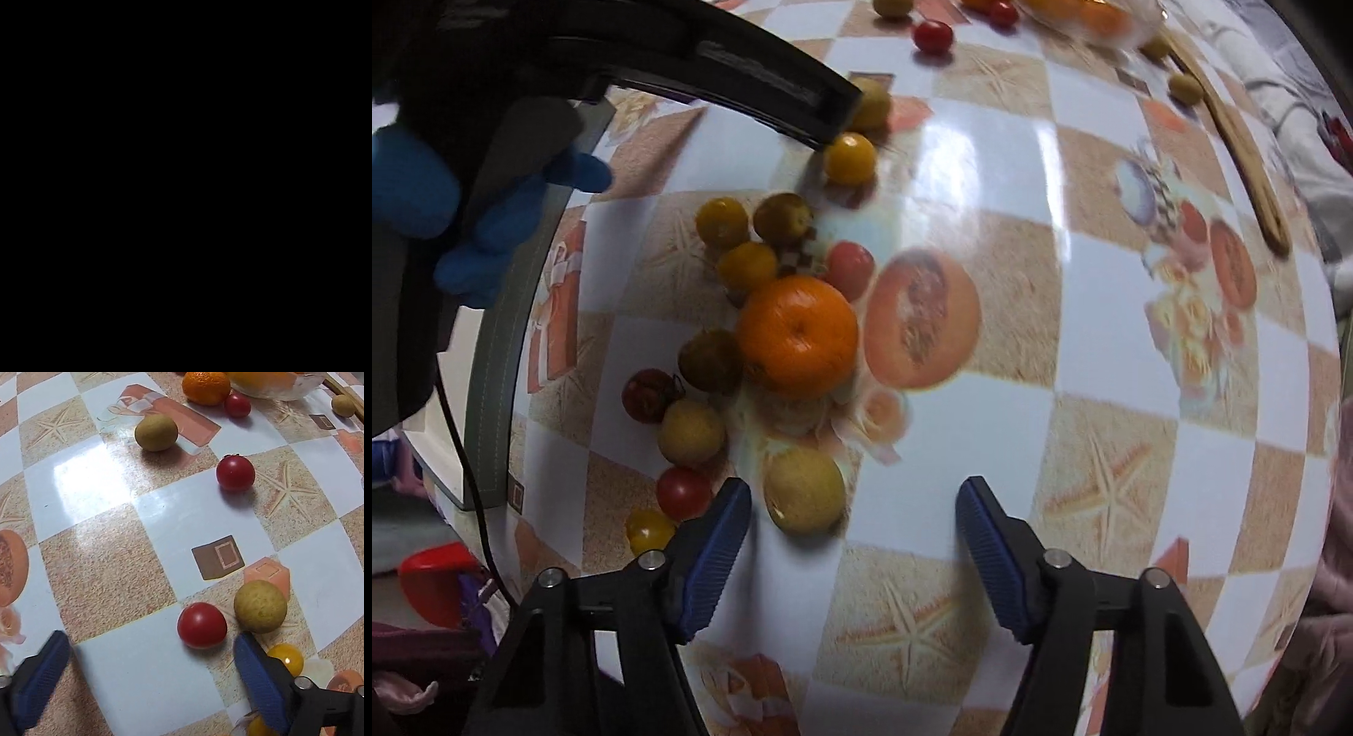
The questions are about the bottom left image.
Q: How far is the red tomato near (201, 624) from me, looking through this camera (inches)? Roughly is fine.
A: About 4 in
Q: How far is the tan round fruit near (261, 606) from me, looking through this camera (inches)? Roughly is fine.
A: About 4 in
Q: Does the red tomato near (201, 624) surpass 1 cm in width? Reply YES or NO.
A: YES
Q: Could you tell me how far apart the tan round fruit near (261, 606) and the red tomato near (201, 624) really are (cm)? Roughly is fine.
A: About 3 cm
